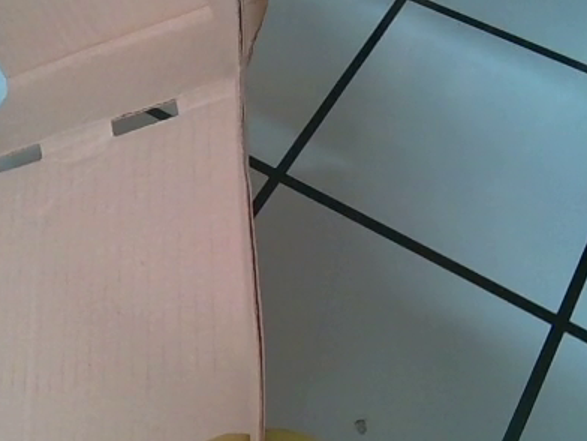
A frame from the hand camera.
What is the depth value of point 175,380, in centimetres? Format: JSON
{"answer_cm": 13.2}
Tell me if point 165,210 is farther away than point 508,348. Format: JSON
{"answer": false}
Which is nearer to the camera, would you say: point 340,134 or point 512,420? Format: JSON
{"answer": "point 512,420"}
